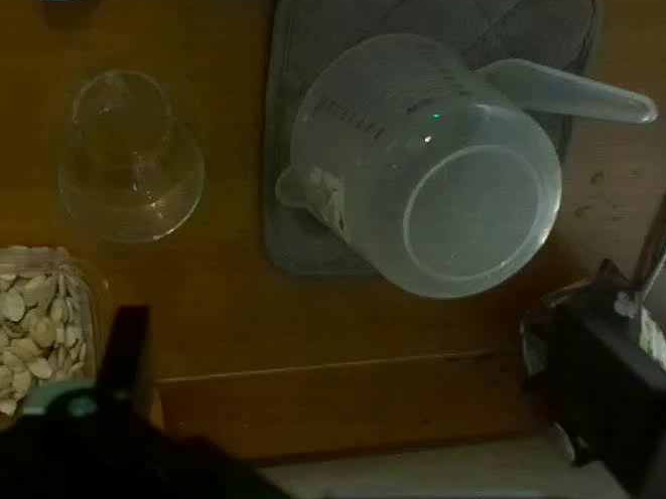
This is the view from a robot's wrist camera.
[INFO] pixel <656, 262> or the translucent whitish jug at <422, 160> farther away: Pixel <656, 262>
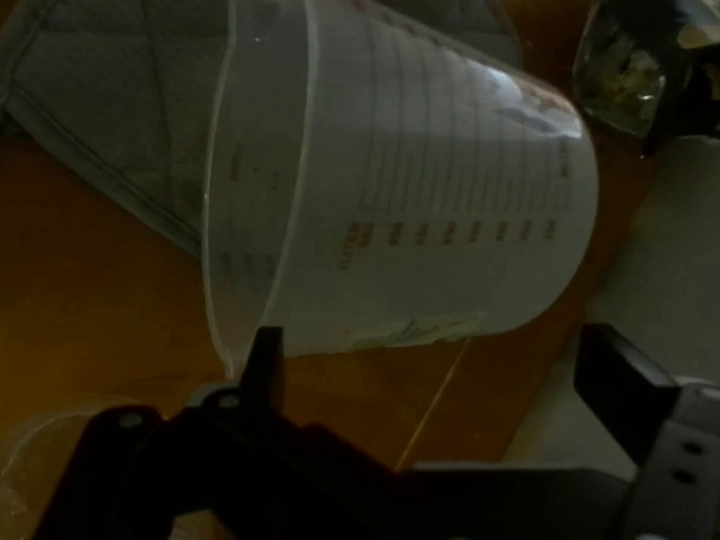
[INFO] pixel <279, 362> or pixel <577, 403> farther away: Pixel <577, 403>
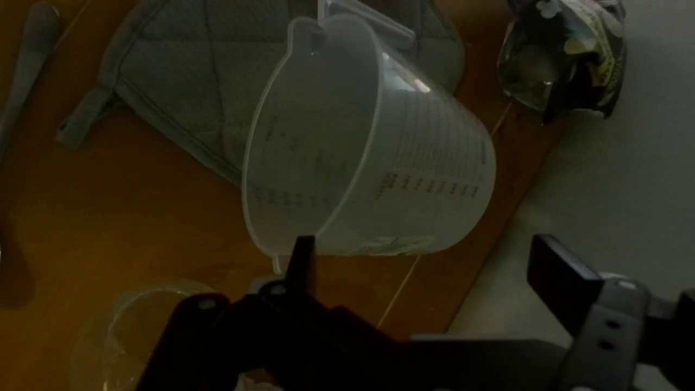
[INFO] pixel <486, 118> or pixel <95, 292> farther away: Pixel <486, 118>
